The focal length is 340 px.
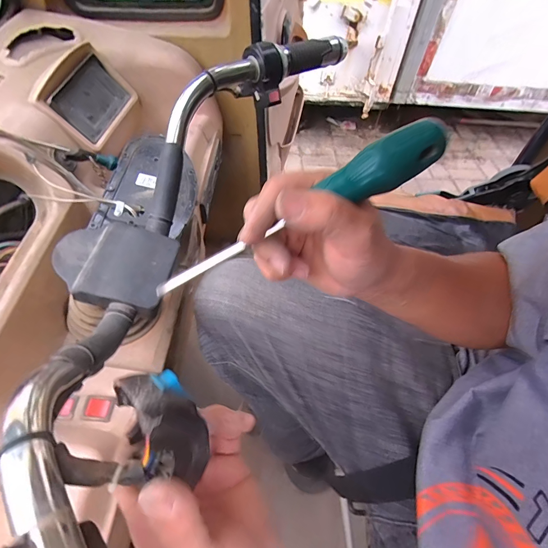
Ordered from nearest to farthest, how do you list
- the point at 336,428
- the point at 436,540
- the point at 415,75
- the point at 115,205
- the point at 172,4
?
1. the point at 436,540
2. the point at 336,428
3. the point at 115,205
4. the point at 172,4
5. the point at 415,75

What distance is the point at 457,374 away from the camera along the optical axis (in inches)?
14.82

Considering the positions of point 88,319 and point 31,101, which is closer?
point 88,319

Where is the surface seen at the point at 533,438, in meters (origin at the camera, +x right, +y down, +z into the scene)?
(0.192, 0.122, 0.249)

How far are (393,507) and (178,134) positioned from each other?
17.42 inches

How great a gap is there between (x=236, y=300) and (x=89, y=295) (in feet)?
0.486

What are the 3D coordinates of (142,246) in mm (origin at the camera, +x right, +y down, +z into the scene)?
(-144, -30, 367)

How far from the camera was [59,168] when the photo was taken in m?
0.444

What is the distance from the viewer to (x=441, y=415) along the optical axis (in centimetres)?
32.3

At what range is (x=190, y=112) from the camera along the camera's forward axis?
37.6 centimetres

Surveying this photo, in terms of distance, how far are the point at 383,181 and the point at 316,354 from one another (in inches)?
8.99

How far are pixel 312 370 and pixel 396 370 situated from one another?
0.091 meters

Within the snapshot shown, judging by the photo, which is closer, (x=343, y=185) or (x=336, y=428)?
(x=343, y=185)

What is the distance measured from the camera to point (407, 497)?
31.9cm

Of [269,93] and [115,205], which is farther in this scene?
[115,205]

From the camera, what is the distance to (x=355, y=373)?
0.364 metres

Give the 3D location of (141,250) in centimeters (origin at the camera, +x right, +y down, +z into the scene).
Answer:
(-14.4, -2.5, 36.4)

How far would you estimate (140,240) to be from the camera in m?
0.370

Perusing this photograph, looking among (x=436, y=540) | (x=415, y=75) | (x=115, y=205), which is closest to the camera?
(x=436, y=540)

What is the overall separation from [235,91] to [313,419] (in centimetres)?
40.9

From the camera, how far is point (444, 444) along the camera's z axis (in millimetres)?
316

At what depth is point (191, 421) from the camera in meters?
0.169

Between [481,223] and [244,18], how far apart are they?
1.966ft
